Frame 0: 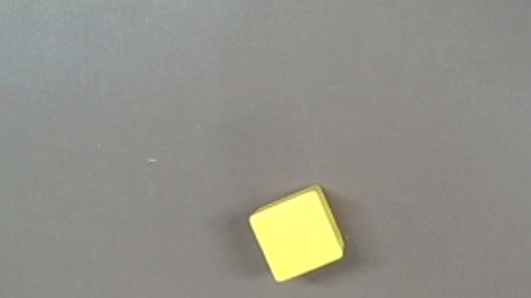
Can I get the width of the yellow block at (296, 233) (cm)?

5.4

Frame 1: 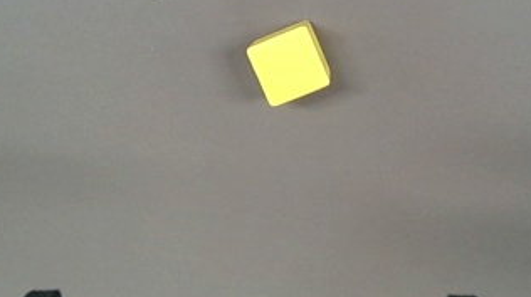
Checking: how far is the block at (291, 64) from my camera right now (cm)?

49.0

